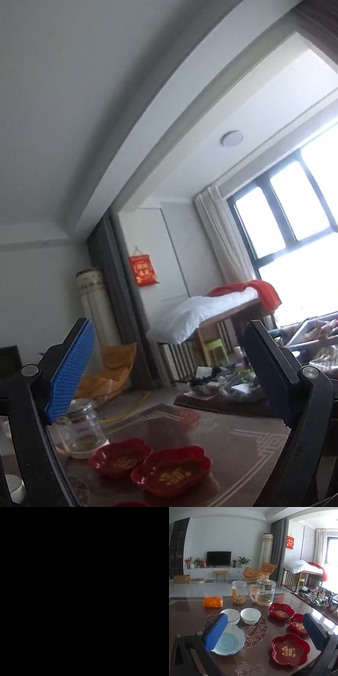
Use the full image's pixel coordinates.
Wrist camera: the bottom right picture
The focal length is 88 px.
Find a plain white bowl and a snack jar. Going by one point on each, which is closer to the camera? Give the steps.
Plain white bowl: pixel (250, 616), depth ≈ 49.9 cm
Snack jar: pixel (239, 592), depth ≈ 62.3 cm
Comparison: 49.9 < 62.3
Closer: plain white bowl
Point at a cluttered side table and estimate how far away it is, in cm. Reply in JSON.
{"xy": [325, 600], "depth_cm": 95.0}
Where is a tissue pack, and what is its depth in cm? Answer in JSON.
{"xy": [213, 601], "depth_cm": 53.4}
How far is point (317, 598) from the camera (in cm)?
94.9
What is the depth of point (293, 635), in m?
0.365
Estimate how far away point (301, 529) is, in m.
2.460
